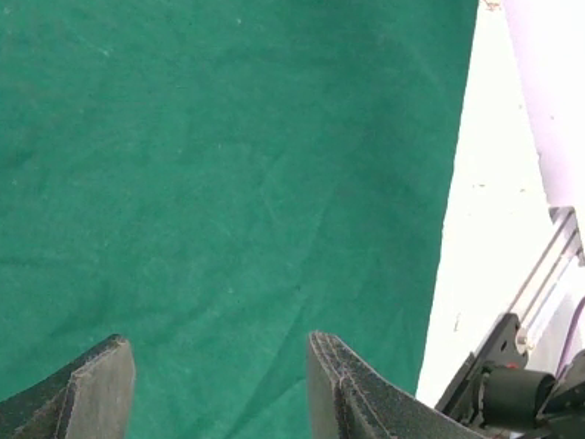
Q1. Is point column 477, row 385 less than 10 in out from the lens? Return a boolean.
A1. false

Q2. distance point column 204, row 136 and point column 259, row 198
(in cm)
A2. about 5.6 cm

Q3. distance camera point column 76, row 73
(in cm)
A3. about 28.5 cm

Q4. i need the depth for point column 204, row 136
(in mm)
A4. about 342 mm

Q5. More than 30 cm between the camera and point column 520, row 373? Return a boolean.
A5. true

